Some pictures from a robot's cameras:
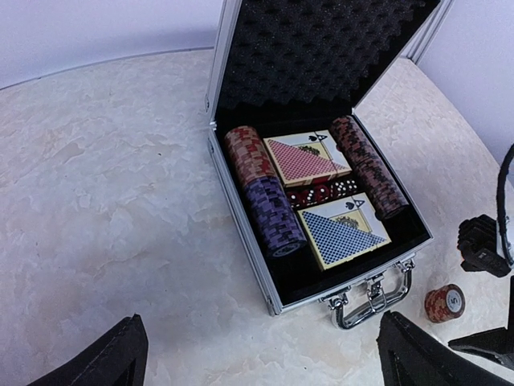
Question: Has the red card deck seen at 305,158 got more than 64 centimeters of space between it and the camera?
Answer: Nope

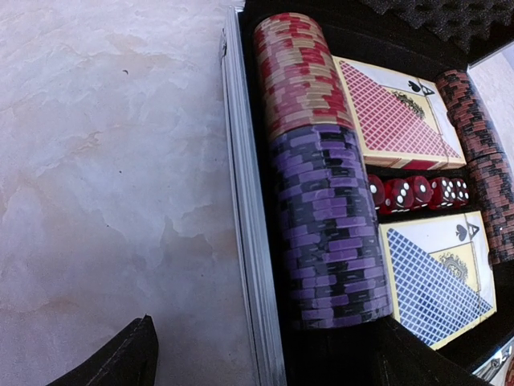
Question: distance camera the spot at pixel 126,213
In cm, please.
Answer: 11.2

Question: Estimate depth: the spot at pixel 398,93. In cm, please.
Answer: 14.8

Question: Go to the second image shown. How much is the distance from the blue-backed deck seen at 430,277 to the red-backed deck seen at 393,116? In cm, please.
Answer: 8.5

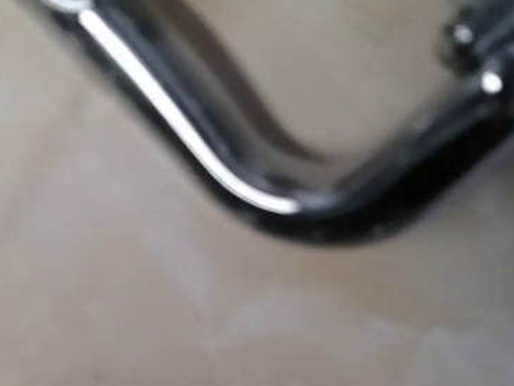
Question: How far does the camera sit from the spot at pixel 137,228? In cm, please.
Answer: 9.0

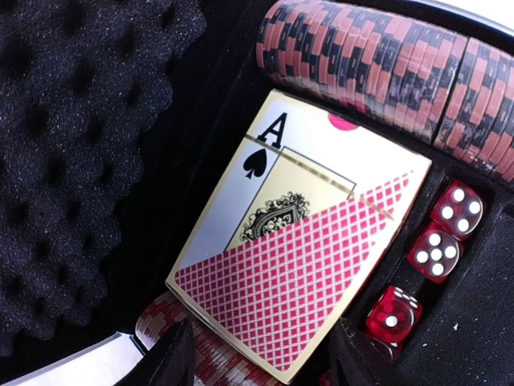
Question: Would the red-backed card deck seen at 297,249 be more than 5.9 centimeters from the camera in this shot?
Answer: Yep

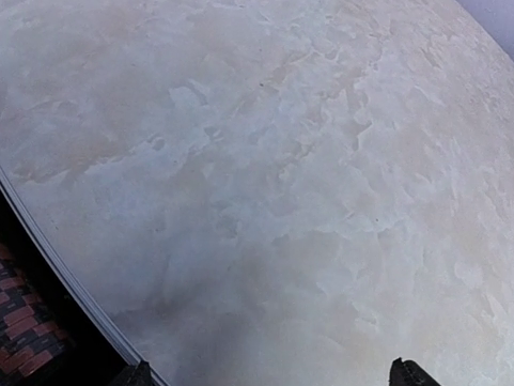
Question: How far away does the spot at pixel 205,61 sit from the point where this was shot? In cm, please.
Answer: 20.3

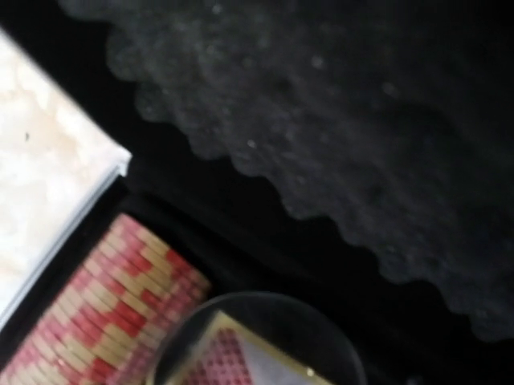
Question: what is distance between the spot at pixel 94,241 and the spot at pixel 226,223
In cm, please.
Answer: 4.3

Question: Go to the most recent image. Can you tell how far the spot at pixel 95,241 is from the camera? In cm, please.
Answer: 12.5

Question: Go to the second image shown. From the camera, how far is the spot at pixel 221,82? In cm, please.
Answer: 14.8

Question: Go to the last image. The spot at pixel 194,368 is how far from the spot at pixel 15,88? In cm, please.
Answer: 15.9

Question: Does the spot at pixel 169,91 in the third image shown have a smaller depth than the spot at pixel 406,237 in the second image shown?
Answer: Yep

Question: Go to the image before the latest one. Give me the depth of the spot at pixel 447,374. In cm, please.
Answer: 16.0

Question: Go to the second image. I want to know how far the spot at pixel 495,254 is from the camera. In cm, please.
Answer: 12.9

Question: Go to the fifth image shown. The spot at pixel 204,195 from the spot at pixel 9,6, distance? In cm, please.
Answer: 17.9

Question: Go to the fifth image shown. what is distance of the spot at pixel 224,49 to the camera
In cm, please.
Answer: 21.1

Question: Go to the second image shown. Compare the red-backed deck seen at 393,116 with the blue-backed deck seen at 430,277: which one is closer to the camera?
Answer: blue-backed deck

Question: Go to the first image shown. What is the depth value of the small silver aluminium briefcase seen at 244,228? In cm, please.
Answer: 25.4

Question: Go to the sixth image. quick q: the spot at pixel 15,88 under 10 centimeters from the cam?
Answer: Nope

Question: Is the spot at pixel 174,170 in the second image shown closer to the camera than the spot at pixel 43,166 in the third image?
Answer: Nope

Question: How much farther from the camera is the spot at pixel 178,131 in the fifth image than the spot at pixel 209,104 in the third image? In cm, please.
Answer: 9.2

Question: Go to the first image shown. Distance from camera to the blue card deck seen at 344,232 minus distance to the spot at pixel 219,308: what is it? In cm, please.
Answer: 3.6

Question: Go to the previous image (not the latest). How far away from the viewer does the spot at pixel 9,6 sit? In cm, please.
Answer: 18.1

